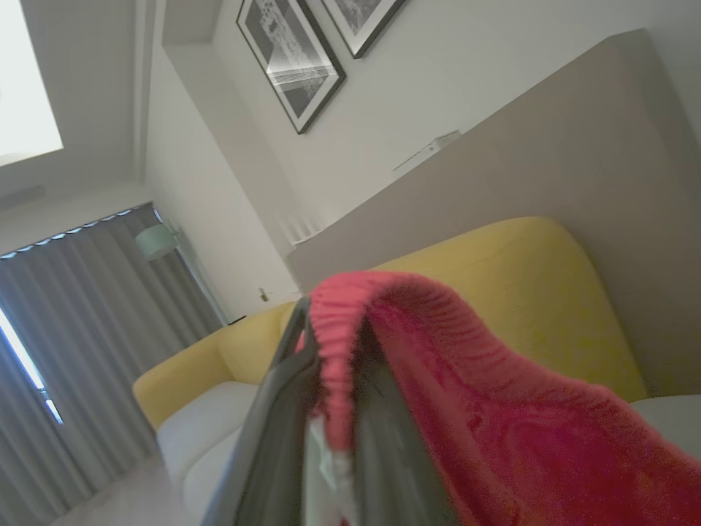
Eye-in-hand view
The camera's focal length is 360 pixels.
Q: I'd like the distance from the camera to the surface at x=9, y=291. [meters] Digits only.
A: 2.59
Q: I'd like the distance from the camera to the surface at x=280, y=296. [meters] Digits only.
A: 2.08
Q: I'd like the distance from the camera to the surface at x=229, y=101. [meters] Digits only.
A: 1.93
